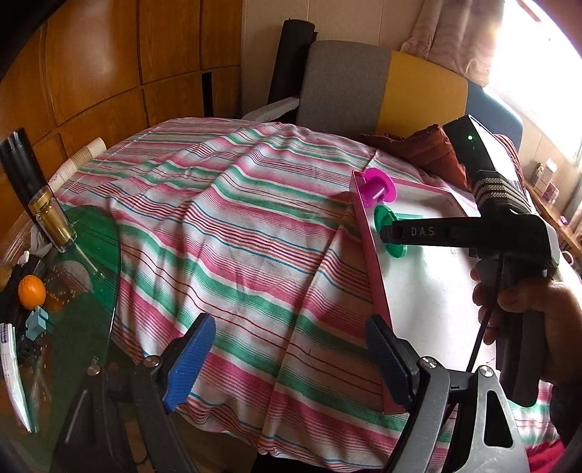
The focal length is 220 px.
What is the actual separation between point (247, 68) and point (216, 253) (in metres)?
1.419

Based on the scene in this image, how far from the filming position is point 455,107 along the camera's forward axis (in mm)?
604

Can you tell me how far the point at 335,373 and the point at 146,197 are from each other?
1.135 ft

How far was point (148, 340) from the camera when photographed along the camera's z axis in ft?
0.504

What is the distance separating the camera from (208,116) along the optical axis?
3.259 feet

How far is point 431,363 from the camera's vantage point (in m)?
0.066

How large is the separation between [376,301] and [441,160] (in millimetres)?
395

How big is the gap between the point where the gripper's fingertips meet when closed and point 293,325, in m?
0.054

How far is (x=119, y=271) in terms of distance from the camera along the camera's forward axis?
20.0 centimetres

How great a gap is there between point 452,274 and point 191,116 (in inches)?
46.86

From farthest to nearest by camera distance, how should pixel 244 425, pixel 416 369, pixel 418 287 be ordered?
pixel 418 287 > pixel 244 425 > pixel 416 369

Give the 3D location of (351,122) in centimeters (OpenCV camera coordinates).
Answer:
(28.3, -59.6, 85.4)

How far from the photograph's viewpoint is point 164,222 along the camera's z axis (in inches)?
10.02

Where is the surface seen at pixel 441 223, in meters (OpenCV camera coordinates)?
(0.100, -0.020, 0.122)

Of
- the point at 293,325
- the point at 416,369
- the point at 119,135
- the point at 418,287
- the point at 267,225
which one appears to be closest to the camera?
the point at 416,369

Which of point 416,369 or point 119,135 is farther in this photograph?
point 119,135

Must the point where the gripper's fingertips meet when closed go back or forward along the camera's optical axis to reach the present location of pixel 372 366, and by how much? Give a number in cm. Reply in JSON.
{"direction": "forward", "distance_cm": 2.5}

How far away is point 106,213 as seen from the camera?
0.864 feet

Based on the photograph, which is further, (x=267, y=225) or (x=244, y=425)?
(x=267, y=225)

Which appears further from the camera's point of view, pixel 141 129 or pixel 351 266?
pixel 141 129

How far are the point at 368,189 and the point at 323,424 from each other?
0.264 m

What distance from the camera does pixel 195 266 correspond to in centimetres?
19.9

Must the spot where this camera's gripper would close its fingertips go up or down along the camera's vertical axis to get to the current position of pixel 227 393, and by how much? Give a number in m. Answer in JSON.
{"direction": "down", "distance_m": 0.068}

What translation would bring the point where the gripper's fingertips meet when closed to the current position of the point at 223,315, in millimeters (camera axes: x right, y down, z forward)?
(-56, 17, 49)

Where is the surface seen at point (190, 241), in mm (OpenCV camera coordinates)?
(-105, -14, 222)

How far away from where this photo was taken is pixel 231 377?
0.145 meters

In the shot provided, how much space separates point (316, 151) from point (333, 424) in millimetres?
433
